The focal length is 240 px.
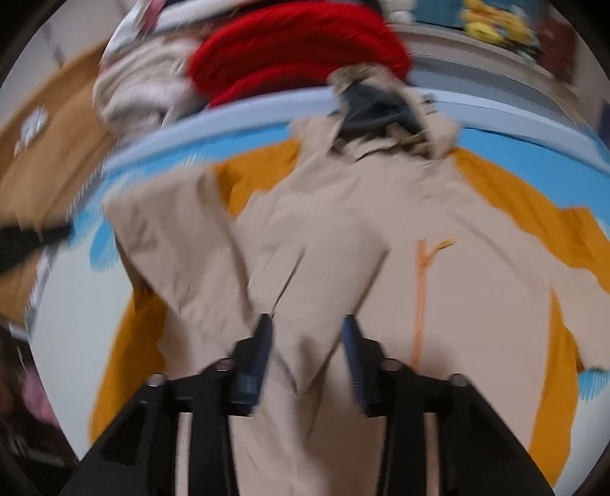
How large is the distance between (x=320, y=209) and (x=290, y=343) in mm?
147

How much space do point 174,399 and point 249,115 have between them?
1.747 ft

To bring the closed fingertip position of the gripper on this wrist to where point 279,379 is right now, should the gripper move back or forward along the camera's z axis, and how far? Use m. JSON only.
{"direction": "forward", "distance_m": 0.056}

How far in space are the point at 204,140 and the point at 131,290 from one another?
0.373m

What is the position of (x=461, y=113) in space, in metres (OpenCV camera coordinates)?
(0.319, -0.298, 0.331)

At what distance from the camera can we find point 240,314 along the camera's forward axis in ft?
0.684

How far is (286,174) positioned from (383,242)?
0.516ft

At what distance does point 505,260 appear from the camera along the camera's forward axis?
19.1 cm

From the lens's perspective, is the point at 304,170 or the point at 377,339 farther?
the point at 304,170

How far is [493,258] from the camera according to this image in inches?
7.74

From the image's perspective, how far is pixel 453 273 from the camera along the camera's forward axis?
0.202 meters

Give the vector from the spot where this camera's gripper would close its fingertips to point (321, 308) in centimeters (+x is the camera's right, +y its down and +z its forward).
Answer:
(1.3, 0.9, 8.1)

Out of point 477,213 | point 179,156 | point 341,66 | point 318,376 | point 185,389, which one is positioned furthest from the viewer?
point 179,156

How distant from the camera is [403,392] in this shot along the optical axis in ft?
0.202

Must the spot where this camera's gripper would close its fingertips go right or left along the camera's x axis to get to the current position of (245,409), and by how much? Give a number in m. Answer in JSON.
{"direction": "left", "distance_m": 0.022}

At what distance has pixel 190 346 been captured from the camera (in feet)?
0.684

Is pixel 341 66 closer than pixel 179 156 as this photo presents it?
Yes

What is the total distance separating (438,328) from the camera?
0.593 feet

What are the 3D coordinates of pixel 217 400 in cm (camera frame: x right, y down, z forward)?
(-2.7, 4.4, 6.0)

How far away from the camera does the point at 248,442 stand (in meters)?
0.155

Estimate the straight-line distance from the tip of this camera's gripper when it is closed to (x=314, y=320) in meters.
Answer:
0.080

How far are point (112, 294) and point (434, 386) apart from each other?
43.2cm

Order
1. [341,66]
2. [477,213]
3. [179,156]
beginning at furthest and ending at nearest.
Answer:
[179,156] > [341,66] > [477,213]

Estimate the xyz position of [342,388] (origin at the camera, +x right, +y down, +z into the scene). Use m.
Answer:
(0.030, 0.108, 0.172)

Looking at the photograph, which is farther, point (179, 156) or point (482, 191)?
point (179, 156)

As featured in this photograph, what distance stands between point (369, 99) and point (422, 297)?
352mm

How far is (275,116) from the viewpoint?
1.368 feet
